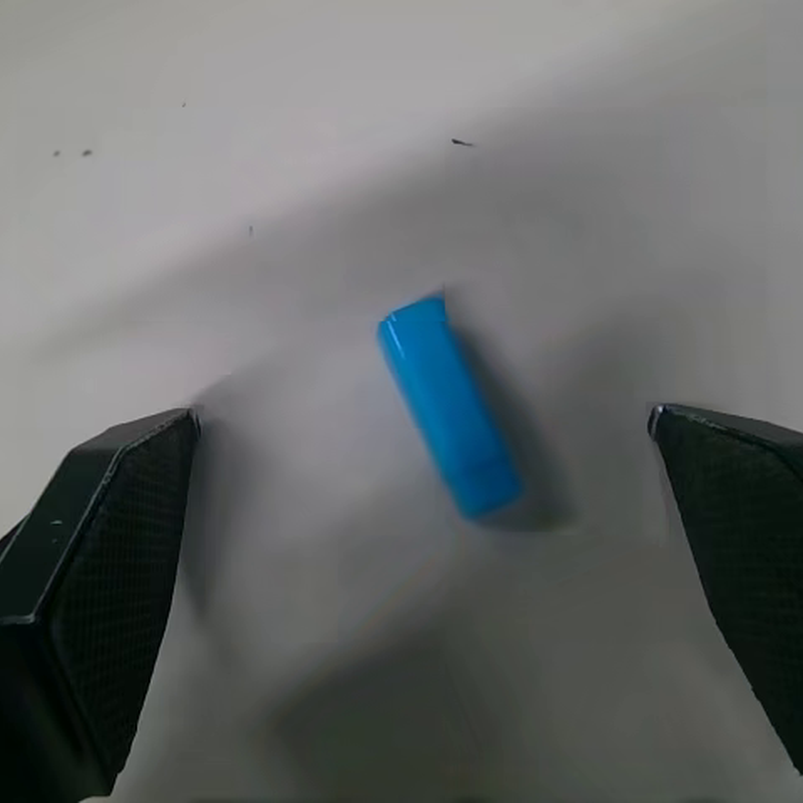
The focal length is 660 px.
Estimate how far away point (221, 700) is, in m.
0.092
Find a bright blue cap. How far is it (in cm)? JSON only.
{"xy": [465, 444], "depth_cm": 9.9}
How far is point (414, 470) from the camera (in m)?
0.102
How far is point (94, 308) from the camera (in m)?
0.111
